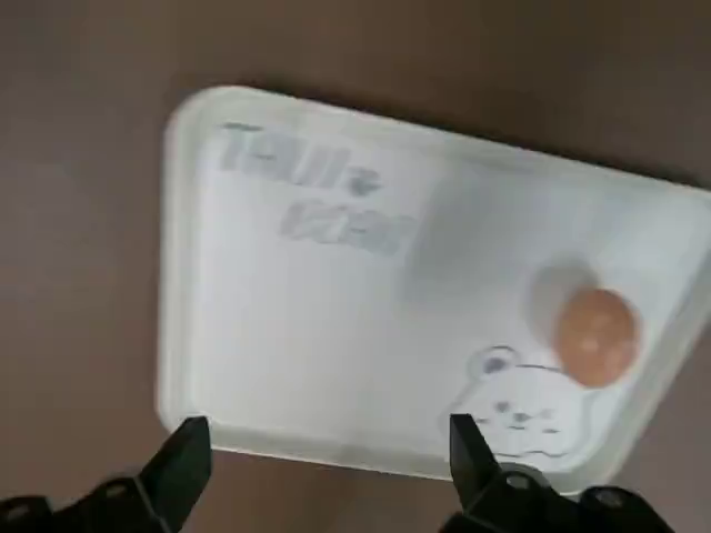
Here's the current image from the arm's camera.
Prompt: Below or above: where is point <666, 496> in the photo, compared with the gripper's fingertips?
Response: Point <666, 496> appears below the gripper's fingertips in the photo.

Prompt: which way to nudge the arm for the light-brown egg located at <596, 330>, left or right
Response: The light-brown egg located at <596, 330>? right.

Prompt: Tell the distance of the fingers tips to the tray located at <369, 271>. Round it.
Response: About 10 centimetres.

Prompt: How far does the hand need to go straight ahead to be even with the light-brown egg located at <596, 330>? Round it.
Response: Something like 9 centimetres.

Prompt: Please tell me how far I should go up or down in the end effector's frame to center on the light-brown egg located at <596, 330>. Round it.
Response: That's 1 centimetre up, gripper frame.

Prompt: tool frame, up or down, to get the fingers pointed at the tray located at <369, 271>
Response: Shift up.

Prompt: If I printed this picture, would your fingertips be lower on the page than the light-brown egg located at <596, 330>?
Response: Yes.

